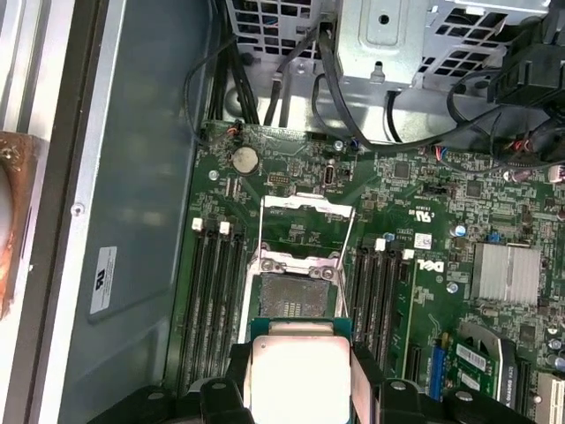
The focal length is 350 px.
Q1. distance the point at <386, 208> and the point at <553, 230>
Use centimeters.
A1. That's roughly 13.2 centimeters.

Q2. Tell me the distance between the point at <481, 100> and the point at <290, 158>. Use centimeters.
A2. I'd say 17.1 centimeters.

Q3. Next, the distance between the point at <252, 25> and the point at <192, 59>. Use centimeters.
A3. The distance is about 5.1 centimeters.

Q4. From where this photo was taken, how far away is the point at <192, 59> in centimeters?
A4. I'd estimate 24.5 centimeters.

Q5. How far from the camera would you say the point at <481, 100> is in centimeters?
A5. The depth is 29.3 centimeters.

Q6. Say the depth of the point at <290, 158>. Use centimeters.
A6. Maybe 27.6 centimeters.

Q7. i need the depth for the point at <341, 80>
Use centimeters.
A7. Maybe 20.5 centimeters.

